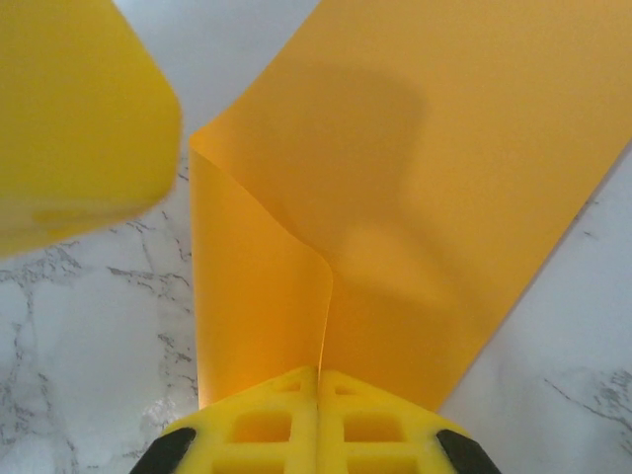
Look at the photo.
<question>Distance of the surface at (358, 74) from the lens, in cm? Round it. Write numbers in words.</question>
<answer>Twelve centimetres</answer>
<question>Distance of the surface at (251, 238) from the lens, in cm? Round it. Write numbers in words.</question>
<answer>Eleven centimetres</answer>
<question>Distance of the surface at (98, 355) from the lens, in cm? Round it. Write numbers in words.</question>
<answer>Eleven centimetres</answer>
<question>Distance of the surface at (236, 290) from the lens, in cm? Round it. Write numbers in words.</question>
<answer>Eleven centimetres</answer>
<question>Distance of the surface at (463, 279) from the lens, in cm? Round it. Write numbers in words.</question>
<answer>Ten centimetres</answer>
